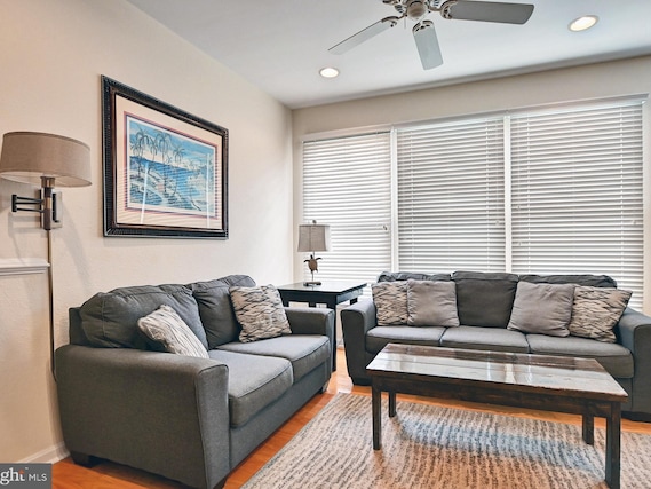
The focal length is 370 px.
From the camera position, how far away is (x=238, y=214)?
352 centimetres

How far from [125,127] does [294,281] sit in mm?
2524

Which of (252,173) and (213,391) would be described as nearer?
(213,391)

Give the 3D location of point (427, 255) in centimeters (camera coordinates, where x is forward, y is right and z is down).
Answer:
(382, 107, 12)

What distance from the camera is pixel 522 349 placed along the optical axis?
2.49 meters

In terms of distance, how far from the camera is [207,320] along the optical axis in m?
2.58

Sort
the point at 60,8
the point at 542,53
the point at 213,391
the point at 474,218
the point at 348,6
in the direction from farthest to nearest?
the point at 474,218 > the point at 542,53 > the point at 348,6 > the point at 60,8 > the point at 213,391

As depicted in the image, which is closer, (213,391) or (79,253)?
(213,391)

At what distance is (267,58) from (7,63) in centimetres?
184

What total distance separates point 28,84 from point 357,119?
293 centimetres

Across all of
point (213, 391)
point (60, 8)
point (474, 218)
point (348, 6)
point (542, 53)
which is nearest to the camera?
point (213, 391)

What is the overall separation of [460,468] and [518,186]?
8.64 ft

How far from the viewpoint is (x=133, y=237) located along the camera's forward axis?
2.49m

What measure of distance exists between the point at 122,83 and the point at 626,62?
13.2 feet

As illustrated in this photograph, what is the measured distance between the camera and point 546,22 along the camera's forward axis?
2601 millimetres

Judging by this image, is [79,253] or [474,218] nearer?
[79,253]

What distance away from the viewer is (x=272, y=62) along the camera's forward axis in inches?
128

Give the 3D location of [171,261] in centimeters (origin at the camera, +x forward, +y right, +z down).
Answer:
(277, -114, 13)

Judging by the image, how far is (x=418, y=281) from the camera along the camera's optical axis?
3.28 meters

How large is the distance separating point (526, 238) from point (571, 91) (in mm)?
1387

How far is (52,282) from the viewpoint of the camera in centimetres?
200

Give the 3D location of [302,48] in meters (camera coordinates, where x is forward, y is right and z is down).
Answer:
(3.01, -0.18, -1.59)

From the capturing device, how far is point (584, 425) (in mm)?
2095
